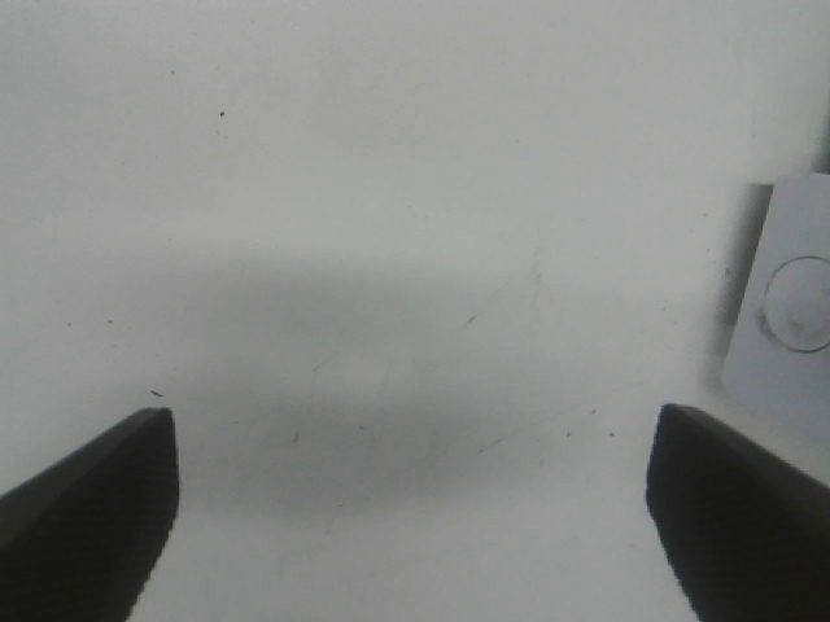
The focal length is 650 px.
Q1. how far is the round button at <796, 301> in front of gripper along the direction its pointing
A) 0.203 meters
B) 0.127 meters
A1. B) 0.127 meters

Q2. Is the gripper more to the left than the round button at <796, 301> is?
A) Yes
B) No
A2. A) Yes

